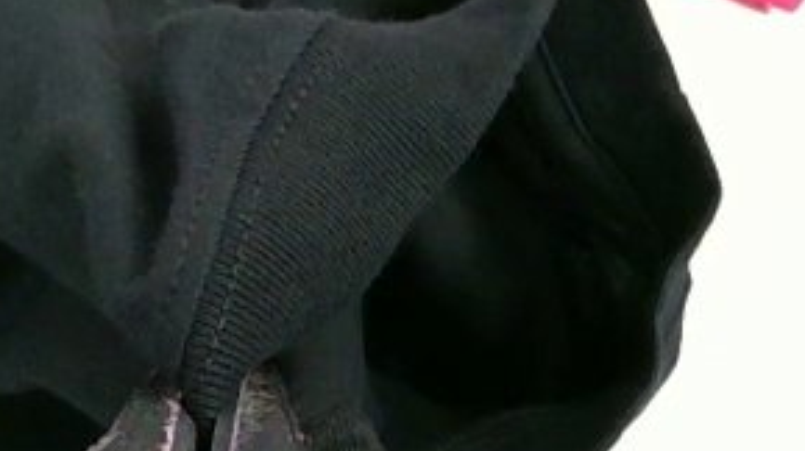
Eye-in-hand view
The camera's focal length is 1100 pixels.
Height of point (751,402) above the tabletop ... 0.0cm.
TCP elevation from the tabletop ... 16.1cm.
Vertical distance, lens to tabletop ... 29.4cm.
